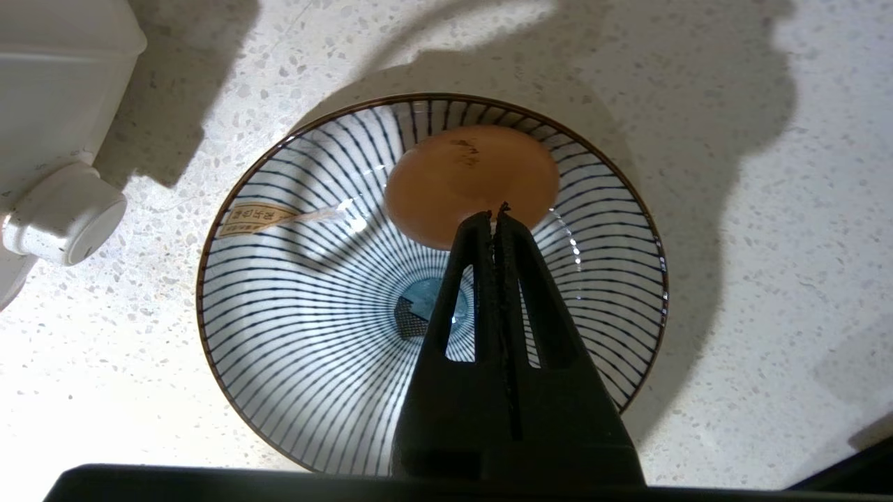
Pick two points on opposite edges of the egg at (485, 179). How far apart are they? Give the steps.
Physical span: about 5.6 cm
Edges: (385, 204), (555, 162)
Apparent span = sqrt((555 - 385)^2 + (204 - 162)^2) = 175 px
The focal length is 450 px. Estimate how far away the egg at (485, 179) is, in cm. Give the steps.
Depth = focal length * physical span / apparent span = 450 * 5.6 / 175 = 14.4 cm
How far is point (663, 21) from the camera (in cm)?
16.6
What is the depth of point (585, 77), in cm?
17.3
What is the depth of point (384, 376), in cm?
21.5
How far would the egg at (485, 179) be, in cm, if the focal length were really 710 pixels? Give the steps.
Depth = focal length * physical span / apparent span = 710 * 5.6 / 175 = 22.7 cm
